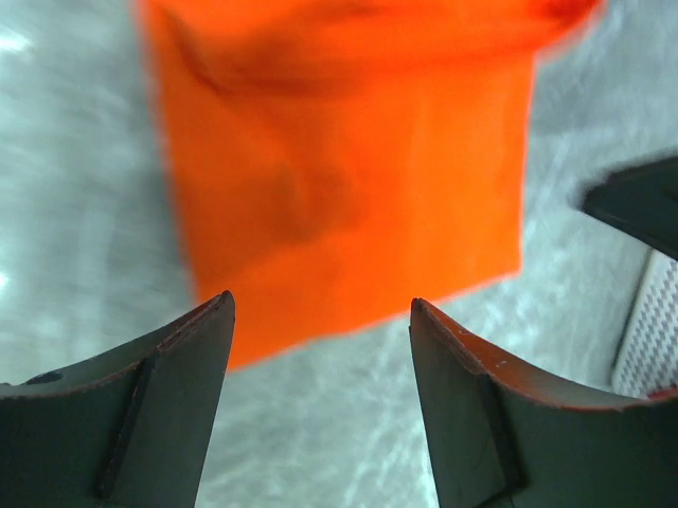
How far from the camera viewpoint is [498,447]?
68mm

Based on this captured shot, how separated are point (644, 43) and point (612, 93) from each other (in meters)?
0.047

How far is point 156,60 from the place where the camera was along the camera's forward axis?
15.7 centimetres

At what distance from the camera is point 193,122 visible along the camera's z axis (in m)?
0.168

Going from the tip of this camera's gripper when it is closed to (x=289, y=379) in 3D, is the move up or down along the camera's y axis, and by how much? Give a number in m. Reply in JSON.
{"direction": "down", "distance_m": 0.055}

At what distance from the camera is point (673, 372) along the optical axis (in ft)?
1.487

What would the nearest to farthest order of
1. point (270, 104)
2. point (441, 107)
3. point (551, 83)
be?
1. point (270, 104)
2. point (441, 107)
3. point (551, 83)

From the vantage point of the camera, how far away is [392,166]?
0.222 m

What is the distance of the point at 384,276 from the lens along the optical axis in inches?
9.55

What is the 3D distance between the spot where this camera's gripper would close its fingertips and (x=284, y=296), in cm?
6.6

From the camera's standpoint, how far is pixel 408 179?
9.04 inches

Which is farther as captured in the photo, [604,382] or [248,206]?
[604,382]

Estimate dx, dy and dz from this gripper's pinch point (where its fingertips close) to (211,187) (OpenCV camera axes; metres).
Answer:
(-0.049, -0.048, 0.033)

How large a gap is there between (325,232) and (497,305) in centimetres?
19.1

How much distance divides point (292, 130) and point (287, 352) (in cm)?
12.4

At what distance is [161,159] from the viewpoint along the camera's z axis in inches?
6.72

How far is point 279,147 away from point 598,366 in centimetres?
50.1

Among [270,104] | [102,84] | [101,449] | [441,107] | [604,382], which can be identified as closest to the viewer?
[101,449]

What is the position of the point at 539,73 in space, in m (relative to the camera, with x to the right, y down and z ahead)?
(0.136, -0.123, 0.275)

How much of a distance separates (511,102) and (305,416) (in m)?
0.234

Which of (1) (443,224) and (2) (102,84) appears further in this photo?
(1) (443,224)

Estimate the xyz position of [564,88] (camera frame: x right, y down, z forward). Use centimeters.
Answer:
(16.2, -12.1, 29.4)

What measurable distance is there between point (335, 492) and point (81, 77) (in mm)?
303

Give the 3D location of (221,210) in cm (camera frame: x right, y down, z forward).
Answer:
(-5.2, -2.1, 18.7)

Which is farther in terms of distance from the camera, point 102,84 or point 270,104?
point 270,104

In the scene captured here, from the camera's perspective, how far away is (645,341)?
1.567 ft

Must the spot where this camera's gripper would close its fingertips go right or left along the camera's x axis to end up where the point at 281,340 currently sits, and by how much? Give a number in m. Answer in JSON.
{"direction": "left", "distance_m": 0.024}
